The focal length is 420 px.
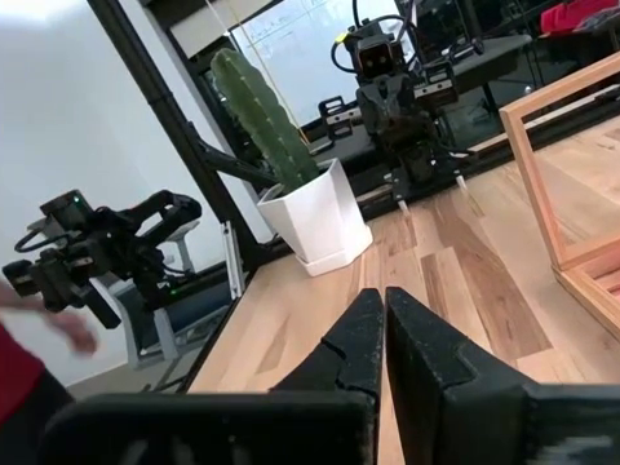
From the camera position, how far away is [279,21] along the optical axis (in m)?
3.23

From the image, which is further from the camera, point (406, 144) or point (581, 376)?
point (406, 144)

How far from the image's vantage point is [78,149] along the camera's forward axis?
268.8cm

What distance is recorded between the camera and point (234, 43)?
3391mm

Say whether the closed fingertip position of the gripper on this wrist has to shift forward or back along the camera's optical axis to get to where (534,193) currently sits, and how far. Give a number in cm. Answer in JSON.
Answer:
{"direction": "forward", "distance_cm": 21.7}

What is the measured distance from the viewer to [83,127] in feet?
8.71

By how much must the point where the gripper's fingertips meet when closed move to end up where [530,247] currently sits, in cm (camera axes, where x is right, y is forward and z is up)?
(22.2, 33.1, 0.2)

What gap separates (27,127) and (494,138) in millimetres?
2768

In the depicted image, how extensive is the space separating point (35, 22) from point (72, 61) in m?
0.25

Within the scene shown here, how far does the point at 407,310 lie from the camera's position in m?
0.09

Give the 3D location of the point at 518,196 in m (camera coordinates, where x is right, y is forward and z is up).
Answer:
(0.291, 0.561, 0.049)

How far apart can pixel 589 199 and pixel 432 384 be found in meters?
0.51

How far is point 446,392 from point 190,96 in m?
4.00

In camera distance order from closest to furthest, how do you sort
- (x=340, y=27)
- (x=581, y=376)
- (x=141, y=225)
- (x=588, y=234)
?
(x=581, y=376)
(x=588, y=234)
(x=141, y=225)
(x=340, y=27)

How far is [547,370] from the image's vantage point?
0.955 feet

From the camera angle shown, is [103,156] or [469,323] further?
[103,156]

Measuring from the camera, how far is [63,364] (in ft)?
10.34

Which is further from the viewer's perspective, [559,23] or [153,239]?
[559,23]

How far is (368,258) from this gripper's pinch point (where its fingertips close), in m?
0.52

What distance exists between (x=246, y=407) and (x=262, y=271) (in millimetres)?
787

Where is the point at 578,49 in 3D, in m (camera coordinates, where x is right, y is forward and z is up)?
(1.500, 2.217, 1.025)

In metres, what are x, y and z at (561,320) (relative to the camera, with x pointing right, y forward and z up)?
(0.205, 0.325, -0.072)

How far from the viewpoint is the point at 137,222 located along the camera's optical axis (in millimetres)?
896

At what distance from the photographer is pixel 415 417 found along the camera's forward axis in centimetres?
7.3

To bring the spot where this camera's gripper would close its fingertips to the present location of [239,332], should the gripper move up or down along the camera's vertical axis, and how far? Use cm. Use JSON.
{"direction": "down", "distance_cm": 12.6}

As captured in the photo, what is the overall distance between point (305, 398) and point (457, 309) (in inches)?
16.03

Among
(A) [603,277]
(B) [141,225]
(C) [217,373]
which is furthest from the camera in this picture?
(B) [141,225]
